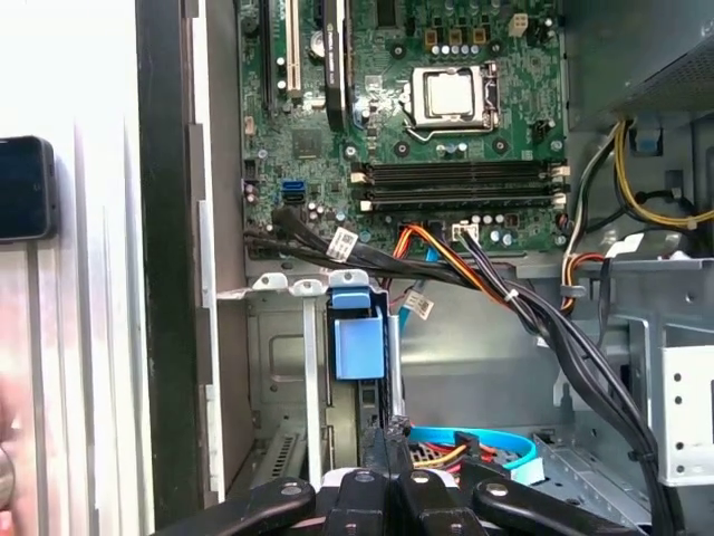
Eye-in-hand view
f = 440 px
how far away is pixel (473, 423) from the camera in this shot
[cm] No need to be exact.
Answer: ~35 centimeters
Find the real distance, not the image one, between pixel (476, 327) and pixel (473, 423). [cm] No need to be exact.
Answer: ~8 centimeters
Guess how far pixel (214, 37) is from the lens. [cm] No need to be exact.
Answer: ~28 centimeters
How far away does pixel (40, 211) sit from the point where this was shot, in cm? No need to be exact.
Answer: ~33 centimeters
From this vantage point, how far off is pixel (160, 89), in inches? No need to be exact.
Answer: ~7 inches
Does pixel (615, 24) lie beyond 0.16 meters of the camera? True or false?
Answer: True
